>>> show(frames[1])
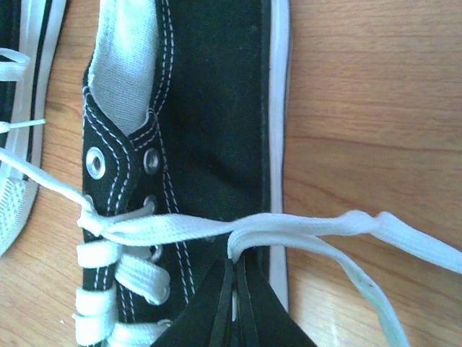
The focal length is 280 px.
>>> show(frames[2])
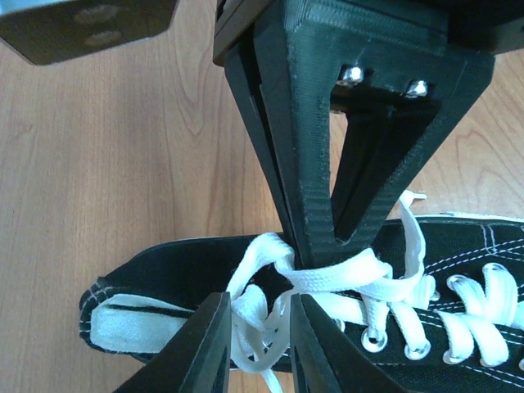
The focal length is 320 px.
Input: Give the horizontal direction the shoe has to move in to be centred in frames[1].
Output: right
